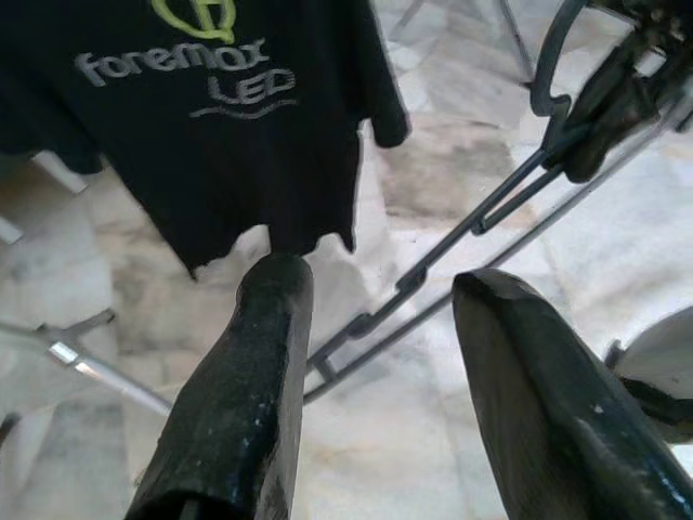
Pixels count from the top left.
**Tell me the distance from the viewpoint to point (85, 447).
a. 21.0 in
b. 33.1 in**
b.

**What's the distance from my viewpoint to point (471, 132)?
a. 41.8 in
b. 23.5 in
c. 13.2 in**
a.

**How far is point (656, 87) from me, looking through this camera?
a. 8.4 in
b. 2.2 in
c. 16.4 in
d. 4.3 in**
a.

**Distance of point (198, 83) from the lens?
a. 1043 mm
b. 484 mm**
b.

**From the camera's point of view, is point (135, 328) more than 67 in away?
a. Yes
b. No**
b.

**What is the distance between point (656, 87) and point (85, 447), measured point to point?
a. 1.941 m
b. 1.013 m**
b.

